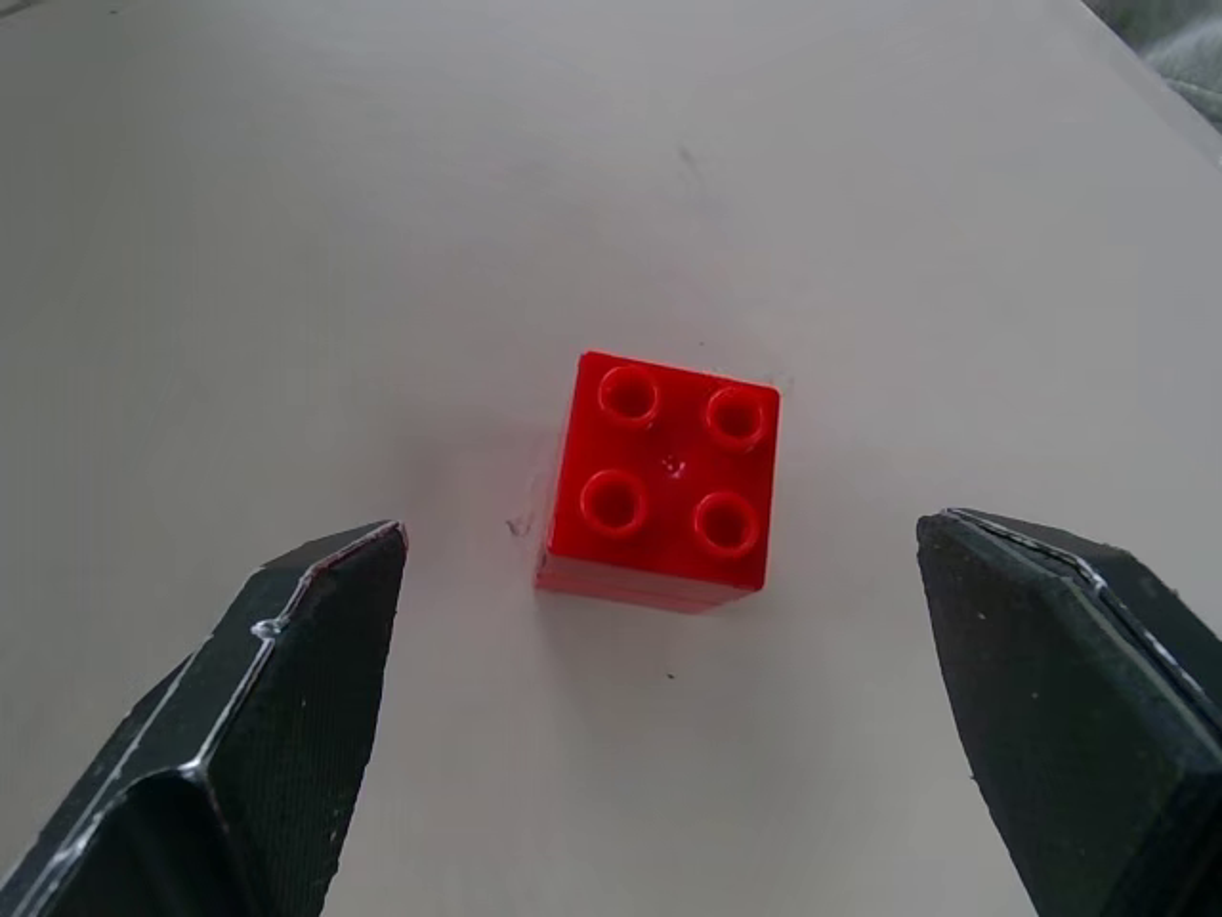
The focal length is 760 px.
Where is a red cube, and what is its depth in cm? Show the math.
Location: (669, 459)
Opposite edges: (561, 468), (771, 509)
Size in pixels = sqrt((771 - 561)^2 + (509 - 468)^2) = 214 px
Physical size: about 3.1 cm
Distance from the camera = focal length * physical size / size in pixels = 760 * 3.1 / 214 = 11.0 cm
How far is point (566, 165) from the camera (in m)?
0.16
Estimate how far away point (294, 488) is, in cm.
13.0
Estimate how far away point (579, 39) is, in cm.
17.6
